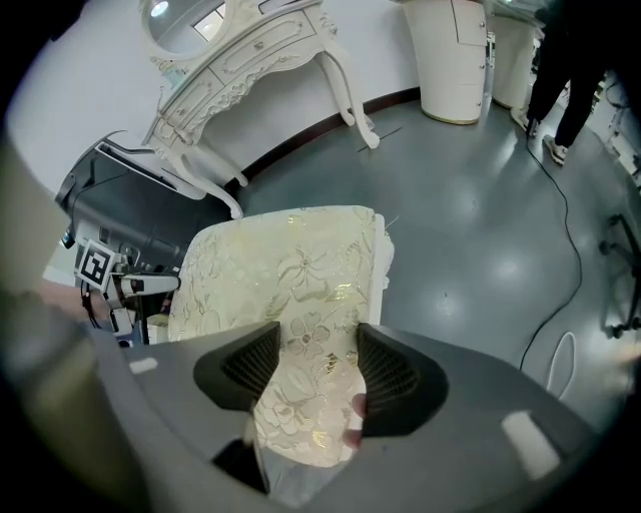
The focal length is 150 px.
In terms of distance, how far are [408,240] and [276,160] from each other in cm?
113.5

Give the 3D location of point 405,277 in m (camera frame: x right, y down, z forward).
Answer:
(0.269, 0.076, 0.449)

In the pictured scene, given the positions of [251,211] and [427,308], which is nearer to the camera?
[427,308]

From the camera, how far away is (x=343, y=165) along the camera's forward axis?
2.487 ft

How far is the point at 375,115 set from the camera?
832mm

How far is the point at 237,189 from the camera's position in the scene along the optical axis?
3.922 ft

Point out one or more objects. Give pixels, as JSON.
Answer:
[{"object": "dressing table", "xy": [260, 61]}, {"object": "loose cable", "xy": [566, 211]}]

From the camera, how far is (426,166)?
1.808 feet

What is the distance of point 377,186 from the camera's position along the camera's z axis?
62.1 centimetres

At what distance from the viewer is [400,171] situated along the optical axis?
598 mm

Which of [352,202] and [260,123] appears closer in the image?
[352,202]

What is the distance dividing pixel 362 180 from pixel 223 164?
100.6cm

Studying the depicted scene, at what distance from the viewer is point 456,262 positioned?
0.39 metres

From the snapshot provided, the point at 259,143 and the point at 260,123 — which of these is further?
the point at 259,143

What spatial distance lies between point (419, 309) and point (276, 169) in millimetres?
1189

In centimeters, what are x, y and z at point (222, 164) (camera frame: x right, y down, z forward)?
(-73.4, -66.0, 92.1)

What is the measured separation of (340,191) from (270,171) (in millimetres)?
683

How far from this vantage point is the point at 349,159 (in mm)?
757
